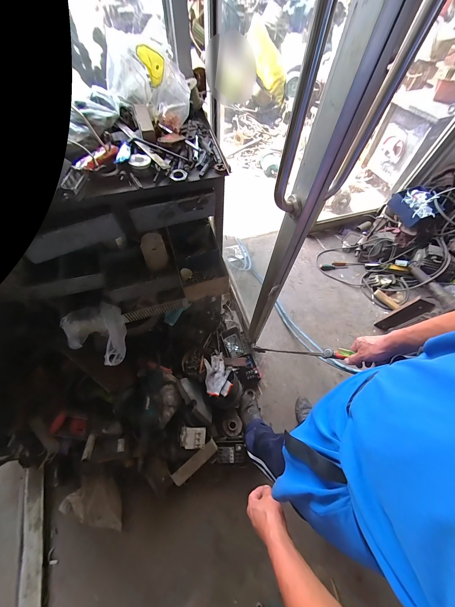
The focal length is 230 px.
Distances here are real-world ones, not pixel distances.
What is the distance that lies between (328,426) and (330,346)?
1.08 metres

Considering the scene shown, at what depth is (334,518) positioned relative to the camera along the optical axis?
13.32 inches

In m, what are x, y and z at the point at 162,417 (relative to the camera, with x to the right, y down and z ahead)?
(-0.287, 0.502, 1.004)

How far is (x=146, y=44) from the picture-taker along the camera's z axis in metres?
0.53

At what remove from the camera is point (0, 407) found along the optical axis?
0.83m

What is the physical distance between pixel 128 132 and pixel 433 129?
1.66 metres

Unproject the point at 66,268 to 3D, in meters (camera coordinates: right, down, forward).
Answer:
(-0.532, -0.117, 0.753)

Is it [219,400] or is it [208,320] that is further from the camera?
[208,320]

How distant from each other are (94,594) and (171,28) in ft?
6.47

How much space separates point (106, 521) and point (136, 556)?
0.19 meters

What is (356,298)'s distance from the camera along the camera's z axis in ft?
4.92

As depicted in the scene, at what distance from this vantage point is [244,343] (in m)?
1.35

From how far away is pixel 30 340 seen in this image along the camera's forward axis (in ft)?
3.13

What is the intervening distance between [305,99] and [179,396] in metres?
1.07

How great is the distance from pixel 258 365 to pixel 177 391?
0.50 m

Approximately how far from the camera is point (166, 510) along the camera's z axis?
3.396 feet

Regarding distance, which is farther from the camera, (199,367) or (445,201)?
(445,201)

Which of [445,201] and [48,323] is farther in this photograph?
[445,201]

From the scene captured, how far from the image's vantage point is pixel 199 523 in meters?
1.03

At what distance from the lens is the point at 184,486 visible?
3.471ft

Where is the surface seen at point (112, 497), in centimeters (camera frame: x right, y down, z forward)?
(-50.6, 85.1, 100.1)
